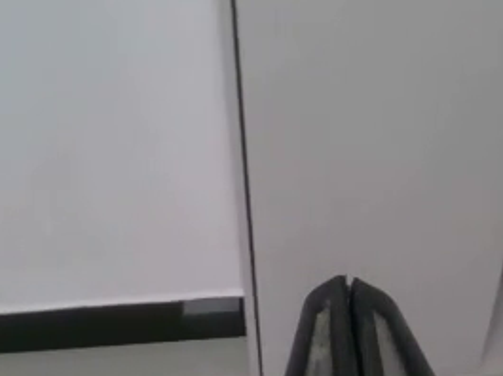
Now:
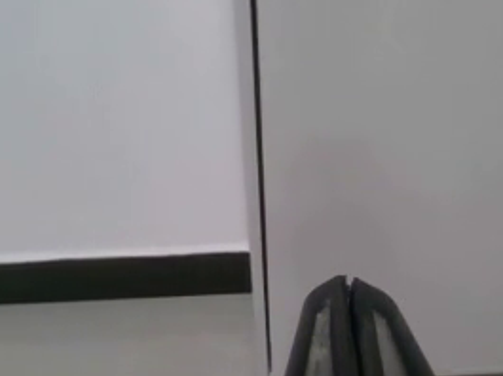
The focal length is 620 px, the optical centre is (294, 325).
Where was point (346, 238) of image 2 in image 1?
[322, 255]
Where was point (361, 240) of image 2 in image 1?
[335, 256]
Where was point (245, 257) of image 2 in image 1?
[238, 298]
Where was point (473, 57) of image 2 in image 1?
[410, 104]
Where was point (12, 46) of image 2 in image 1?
[43, 123]
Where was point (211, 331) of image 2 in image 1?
[211, 368]
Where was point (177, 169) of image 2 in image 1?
[180, 224]
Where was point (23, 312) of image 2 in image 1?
[41, 358]
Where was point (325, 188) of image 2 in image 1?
[302, 212]
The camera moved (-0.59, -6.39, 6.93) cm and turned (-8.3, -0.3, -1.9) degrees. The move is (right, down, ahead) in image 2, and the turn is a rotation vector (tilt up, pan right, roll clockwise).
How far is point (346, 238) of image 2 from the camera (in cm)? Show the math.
Same point in image 1: (322, 255)
Lens distortion: small
With the camera's turn undone = (322, 255) rotated by (8.3, 0.3, 1.9) degrees = (330, 163)
Shift in y = 163 - 238 = -75 px
Pixels from centre = 163 - 325 = -162 px
Depth = (focal length × move down - pixels from centre × move ahead) / shift = (620 × (-6.39) - (-162) × 6.93) / (-75) = (-3961.8 - (-1122.66)) / (-75) = -2839.14 / (-75) = 37.9 cm
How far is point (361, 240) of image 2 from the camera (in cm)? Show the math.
Same point in image 1: (335, 256)
Lens distortion: small
With the camera's turn undone = (335, 256) rotated by (8.3, 0.3, 1.9) degrees = (343, 164)
Shift in y = 164 - 240 = -76 px
Pixels from centre = 164 - 325 = -161 px
Depth = (focal length × move down - pixels from centre × move ahead) / shift = (620 × (-6.39) - (-161) × 6.93) / (-76) = (-3961.8 - (-1115.73)) / (-76) = -2846.07 / (-76) = 37.4 cm
